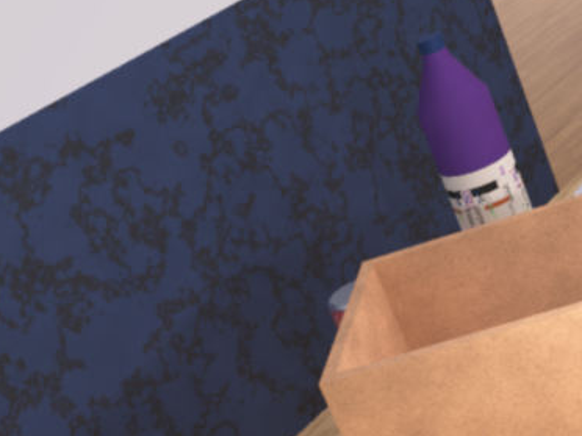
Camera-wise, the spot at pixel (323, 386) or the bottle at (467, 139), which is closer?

the spot at pixel (323, 386)

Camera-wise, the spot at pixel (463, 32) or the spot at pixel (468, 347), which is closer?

the spot at pixel (468, 347)

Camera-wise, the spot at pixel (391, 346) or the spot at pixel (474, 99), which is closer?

the spot at pixel (391, 346)

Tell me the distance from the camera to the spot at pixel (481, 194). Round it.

1.5 m

